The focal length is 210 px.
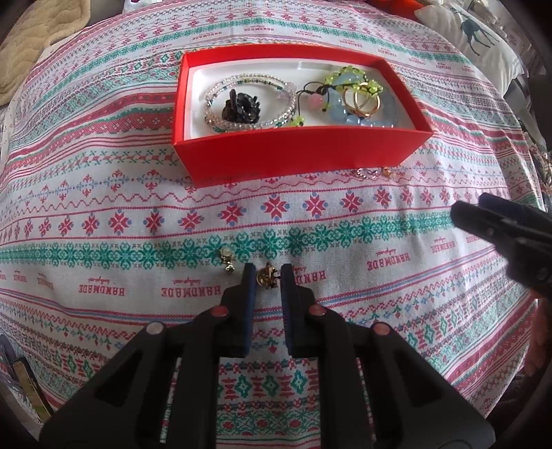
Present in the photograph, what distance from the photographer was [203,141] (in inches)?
3.94

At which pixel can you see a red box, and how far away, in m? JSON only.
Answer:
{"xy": [297, 151], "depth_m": 0.127}

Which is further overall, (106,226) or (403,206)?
(403,206)

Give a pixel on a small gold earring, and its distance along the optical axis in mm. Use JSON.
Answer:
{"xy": [265, 276], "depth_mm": 132}

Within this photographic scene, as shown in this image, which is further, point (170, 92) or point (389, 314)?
point (170, 92)

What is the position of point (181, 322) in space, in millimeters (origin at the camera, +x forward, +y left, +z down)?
(116, 54, 66)

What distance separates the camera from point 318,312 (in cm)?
8.0

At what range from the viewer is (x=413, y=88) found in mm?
213

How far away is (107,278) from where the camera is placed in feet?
0.383

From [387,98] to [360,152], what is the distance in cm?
6.5

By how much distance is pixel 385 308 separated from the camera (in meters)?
0.126

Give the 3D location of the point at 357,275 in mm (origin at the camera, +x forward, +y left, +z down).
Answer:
(135, -62, 40)

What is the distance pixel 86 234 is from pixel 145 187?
0.062m

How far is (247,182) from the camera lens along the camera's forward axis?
0.504 ft

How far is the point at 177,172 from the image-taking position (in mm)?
150

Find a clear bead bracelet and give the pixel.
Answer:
(220, 114)

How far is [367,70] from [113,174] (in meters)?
0.236

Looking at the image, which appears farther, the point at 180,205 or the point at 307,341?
the point at 180,205

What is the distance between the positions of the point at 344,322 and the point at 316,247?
0.069m

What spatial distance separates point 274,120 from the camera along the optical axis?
0.121 meters
